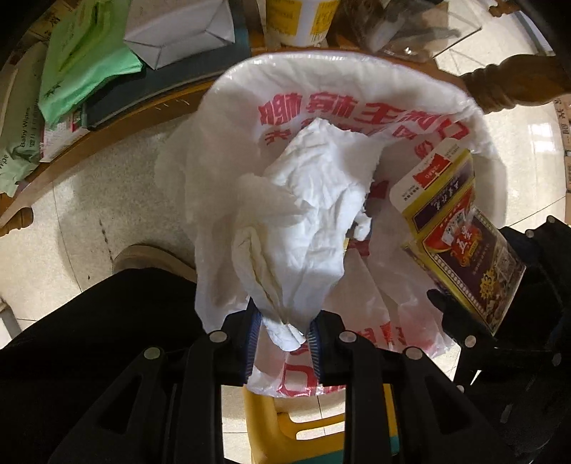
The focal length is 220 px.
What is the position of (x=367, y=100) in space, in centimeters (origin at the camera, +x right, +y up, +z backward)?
(5.7, 9.5, -11.9)

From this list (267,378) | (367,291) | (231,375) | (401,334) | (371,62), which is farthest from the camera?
(367,291)

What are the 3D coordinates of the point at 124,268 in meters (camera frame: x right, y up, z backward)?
(-0.243, -0.042, -0.267)

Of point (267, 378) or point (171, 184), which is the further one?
point (267, 378)

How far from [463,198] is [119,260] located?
413 millimetres

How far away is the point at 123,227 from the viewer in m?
0.312

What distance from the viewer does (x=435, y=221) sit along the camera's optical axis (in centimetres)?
9.6

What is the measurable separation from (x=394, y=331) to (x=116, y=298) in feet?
0.898

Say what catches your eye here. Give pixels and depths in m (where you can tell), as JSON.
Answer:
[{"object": "low wooden shelf", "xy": [118, 118], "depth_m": 0.119}, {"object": "white carton", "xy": [186, 36]}, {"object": "pale tiled floor", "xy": [89, 199]}, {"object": "green wipes pack", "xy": [82, 67]}, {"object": "yellow plastic stool", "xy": [309, 447]}]

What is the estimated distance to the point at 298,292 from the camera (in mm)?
90

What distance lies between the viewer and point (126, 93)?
104mm

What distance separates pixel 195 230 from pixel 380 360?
4.04 inches

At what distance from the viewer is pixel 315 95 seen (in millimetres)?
121

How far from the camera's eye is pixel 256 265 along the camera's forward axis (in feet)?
0.305

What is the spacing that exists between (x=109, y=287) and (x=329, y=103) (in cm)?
27.0

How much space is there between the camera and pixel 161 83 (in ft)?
0.354

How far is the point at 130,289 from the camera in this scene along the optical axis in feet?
0.633

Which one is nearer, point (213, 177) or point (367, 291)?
point (213, 177)
